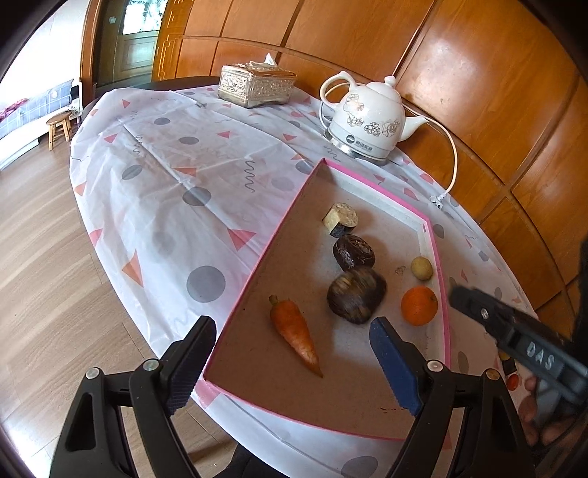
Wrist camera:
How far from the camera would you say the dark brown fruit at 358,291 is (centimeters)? Estimated at 17.2 centimeters.
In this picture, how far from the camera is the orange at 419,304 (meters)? It's about 0.178 meters away.
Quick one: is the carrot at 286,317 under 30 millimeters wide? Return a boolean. True
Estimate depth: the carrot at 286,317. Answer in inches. It's roughly 5.7 inches from the lens.
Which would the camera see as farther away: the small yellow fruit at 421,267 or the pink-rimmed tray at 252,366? The more distant is the small yellow fruit.
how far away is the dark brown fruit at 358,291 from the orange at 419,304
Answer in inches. The distance is about 2.6 inches.
